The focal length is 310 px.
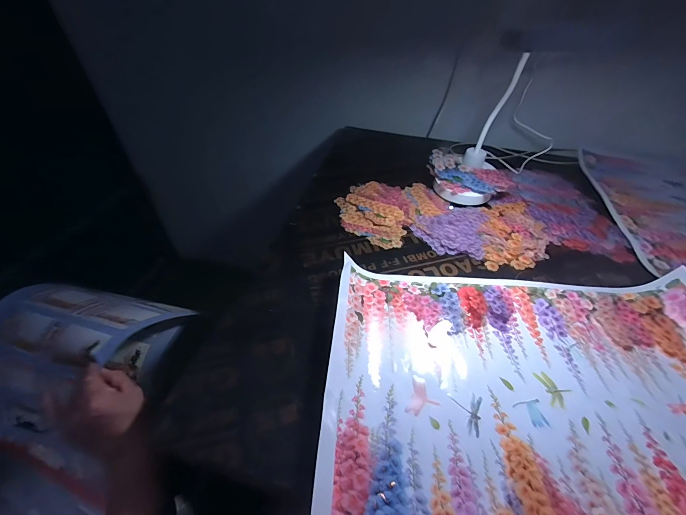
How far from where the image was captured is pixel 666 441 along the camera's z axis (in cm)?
32.4

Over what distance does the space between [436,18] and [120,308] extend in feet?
3.038

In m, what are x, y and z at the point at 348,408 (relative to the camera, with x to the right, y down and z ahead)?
(0.006, 0.158, 0.324)

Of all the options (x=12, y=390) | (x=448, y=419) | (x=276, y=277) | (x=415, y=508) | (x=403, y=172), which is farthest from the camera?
(x=403, y=172)

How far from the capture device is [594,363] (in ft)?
1.262

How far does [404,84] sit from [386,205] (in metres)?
0.544

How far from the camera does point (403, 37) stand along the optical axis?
846mm

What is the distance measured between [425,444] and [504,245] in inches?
13.50

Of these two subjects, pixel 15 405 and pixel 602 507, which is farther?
pixel 15 405

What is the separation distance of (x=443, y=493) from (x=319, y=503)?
11.7 centimetres

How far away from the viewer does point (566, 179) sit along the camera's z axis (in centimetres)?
67.8

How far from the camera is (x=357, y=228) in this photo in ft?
1.782

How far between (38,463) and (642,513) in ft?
2.786

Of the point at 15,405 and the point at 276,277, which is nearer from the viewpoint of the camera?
the point at 276,277

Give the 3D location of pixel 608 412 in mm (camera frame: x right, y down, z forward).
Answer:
(291, 170, 341)

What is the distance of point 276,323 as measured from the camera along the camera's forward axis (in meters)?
0.401

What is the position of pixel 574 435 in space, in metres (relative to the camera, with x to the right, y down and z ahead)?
(0.242, 0.185, 0.323)

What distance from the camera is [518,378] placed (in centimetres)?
36.3

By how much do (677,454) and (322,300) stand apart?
0.410m

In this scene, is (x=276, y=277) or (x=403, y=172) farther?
(x=403, y=172)

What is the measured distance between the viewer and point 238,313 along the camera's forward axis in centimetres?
41.0

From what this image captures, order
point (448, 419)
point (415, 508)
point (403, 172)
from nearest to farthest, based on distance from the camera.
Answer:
point (415, 508), point (448, 419), point (403, 172)

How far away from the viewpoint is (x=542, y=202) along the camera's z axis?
0.605 metres
